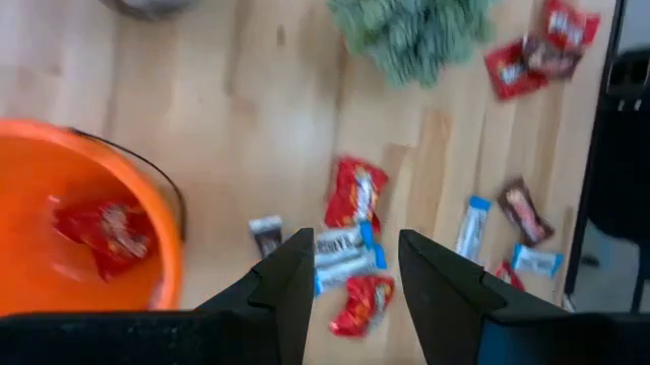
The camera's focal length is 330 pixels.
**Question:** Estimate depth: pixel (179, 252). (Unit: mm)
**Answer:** 198

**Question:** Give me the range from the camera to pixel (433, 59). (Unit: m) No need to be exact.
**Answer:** 0.27

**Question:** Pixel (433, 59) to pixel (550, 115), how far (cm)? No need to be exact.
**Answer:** 27

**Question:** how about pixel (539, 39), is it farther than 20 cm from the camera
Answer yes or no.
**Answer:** yes

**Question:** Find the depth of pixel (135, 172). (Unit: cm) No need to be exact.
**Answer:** 18

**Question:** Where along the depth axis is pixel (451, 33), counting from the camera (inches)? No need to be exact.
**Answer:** 10

